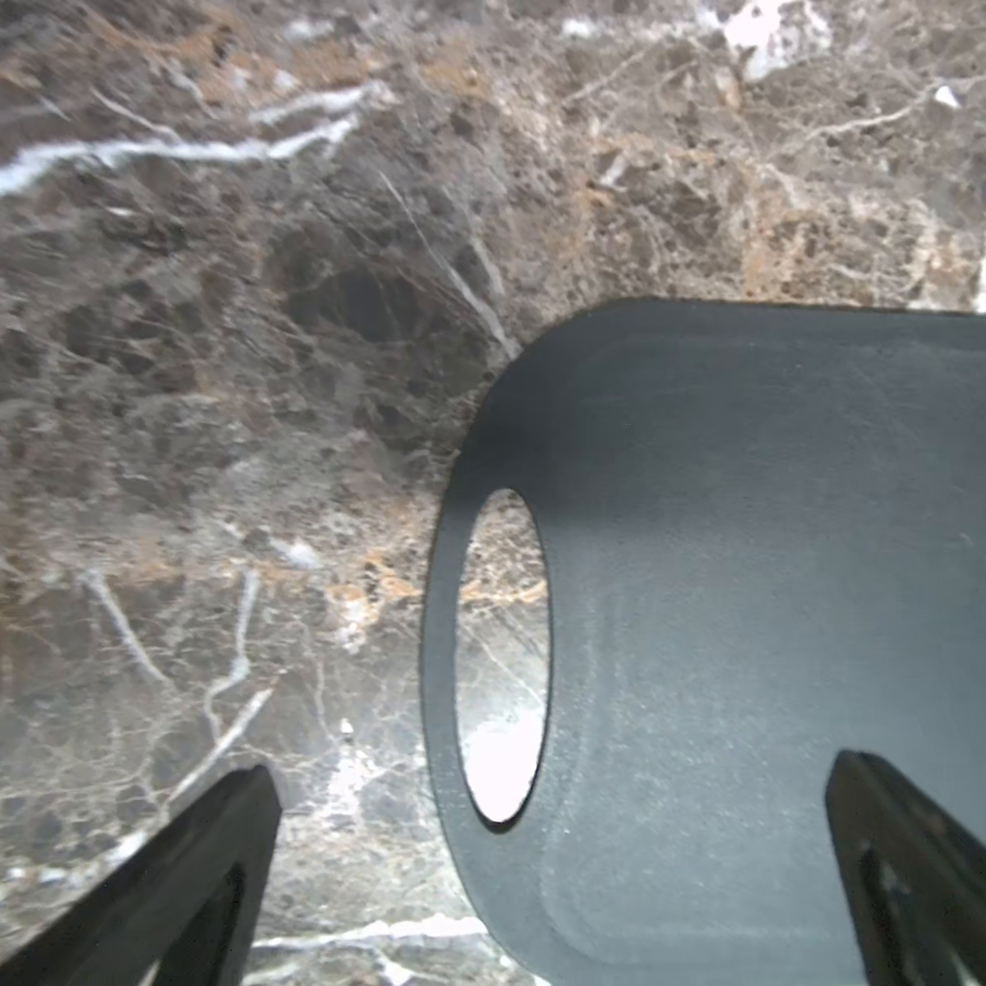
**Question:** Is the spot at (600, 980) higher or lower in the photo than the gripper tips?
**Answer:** lower

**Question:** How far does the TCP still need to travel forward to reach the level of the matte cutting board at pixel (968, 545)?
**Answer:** about 0.092 metres

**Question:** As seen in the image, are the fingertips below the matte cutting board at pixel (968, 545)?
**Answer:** yes

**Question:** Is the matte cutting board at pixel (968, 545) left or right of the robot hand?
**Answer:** right

